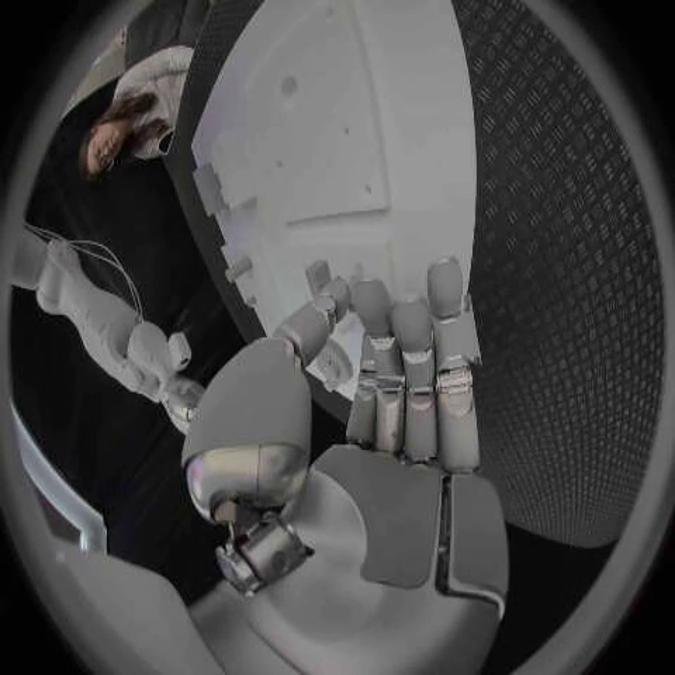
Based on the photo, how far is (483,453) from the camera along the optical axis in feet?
0.533

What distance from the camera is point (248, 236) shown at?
0.760 ft

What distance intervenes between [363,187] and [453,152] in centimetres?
5.5

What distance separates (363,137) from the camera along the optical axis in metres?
0.084

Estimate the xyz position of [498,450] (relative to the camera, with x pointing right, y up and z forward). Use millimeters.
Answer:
(165, -95, 144)

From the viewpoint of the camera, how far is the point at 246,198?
0.173 meters

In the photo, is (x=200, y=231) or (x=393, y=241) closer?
(x=393, y=241)

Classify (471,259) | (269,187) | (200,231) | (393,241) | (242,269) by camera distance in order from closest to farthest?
(471,259) < (393,241) < (269,187) < (242,269) < (200,231)

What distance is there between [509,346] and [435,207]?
0.290 ft

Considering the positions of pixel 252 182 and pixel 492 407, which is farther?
pixel 252 182

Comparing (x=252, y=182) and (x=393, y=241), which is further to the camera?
(x=252, y=182)

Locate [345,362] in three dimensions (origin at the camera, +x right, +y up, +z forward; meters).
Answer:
(0.006, -0.023, 0.222)

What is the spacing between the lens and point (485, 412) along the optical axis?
0.449 ft

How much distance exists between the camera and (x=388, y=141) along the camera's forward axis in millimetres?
84

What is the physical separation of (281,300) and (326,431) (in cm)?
123.8

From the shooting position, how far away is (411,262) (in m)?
0.118

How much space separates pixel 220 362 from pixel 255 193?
5.327 ft

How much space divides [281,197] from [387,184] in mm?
99

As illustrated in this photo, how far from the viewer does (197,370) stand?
127.3 centimetres

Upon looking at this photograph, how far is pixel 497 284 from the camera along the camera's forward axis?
0.088m

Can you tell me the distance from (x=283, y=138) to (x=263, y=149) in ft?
0.103

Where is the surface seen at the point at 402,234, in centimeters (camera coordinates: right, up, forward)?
(4.0, 5.3, 11.1)

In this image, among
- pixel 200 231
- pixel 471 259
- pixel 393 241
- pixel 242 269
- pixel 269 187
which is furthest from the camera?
pixel 200 231
